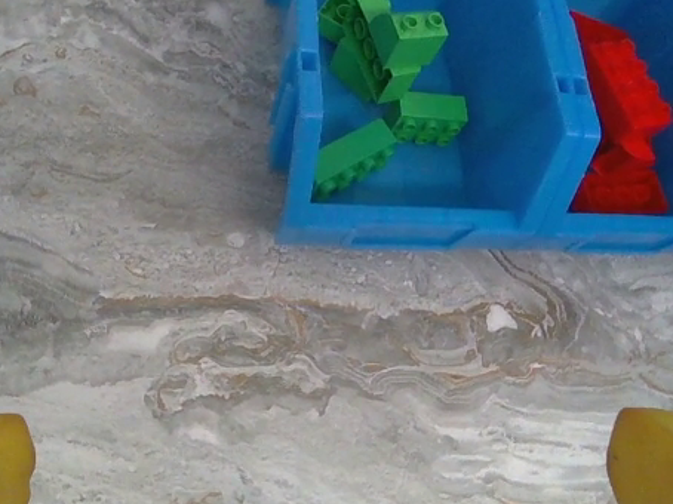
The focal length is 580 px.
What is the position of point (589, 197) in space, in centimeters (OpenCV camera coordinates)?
(17.6, -3.8, 41.1)

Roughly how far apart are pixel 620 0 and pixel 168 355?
440 mm

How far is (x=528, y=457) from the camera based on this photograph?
0.366 metres

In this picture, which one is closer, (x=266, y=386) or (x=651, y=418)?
(x=651, y=418)

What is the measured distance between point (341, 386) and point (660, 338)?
0.233 m

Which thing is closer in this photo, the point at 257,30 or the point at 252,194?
the point at 252,194

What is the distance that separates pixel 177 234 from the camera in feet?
1.155

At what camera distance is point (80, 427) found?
1.007 feet

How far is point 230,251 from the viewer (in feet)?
1.173

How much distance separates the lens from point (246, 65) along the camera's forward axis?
15.80 inches

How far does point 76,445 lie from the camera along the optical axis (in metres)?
0.304

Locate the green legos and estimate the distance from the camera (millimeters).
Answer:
(384, 68), 352 millimeters

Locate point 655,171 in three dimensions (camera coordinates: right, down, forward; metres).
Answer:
(0.240, -0.061, 0.443)

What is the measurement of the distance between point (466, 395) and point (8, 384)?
0.264m

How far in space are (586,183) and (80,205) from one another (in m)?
0.337

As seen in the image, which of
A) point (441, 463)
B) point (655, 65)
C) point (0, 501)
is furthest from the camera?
point (655, 65)

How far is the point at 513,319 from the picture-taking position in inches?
15.45

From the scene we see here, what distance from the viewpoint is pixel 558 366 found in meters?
0.390
